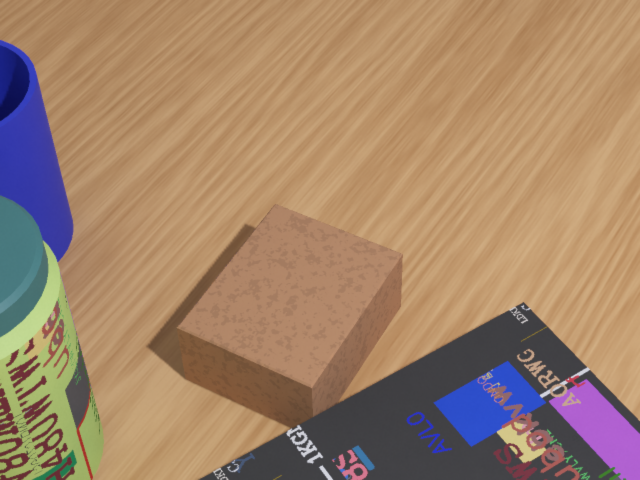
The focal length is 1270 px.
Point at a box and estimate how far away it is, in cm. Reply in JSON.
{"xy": [291, 317], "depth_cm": 54.3}
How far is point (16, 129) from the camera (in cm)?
55.0
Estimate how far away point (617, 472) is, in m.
0.505
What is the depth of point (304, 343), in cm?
53.4
